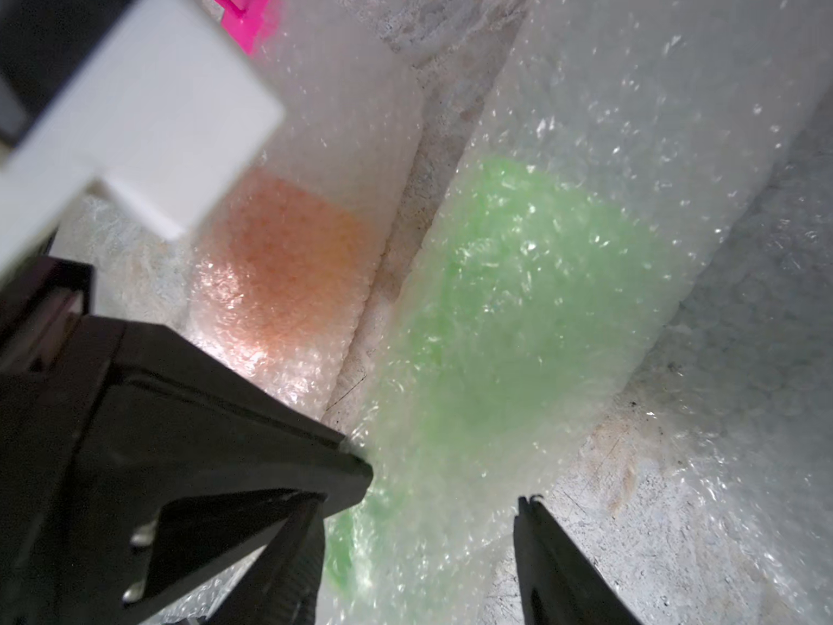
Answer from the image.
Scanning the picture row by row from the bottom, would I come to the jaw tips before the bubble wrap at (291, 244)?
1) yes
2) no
1
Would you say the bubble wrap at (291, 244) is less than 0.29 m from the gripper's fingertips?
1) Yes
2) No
1
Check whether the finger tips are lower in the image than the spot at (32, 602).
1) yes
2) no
2
